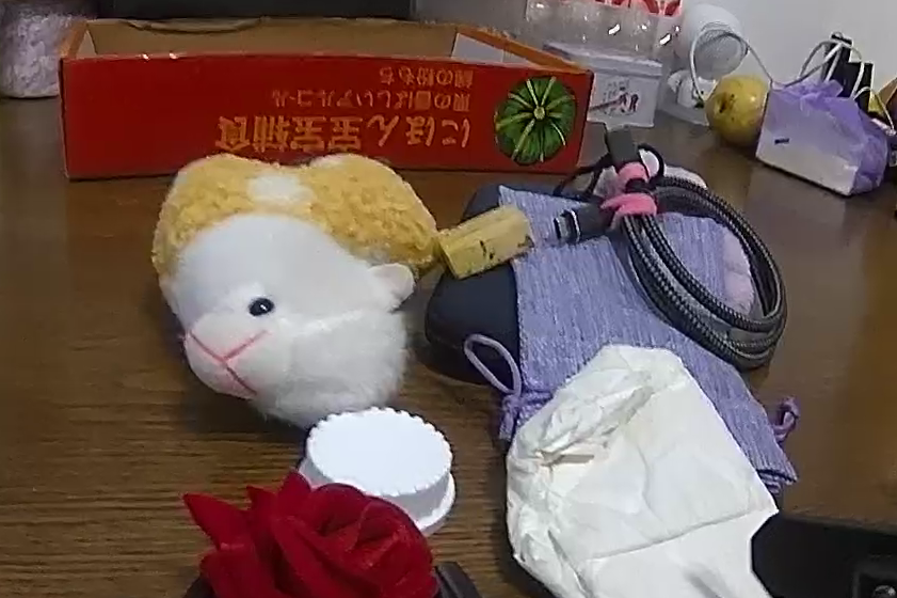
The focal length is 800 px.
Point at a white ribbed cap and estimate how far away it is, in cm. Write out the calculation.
Location: (390, 454)
Edge pixels: (313, 428), (454, 489)
Apparent size = √((454 − 313)² + (489 − 428)²) = 154 px
Real size ≈ 4.0 cm
Depth = focal length × real size / apparent size = 800 × 4.0 / 154 = 20.8 cm
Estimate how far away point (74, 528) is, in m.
0.196
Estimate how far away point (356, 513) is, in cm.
14.1
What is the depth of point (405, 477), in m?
0.195
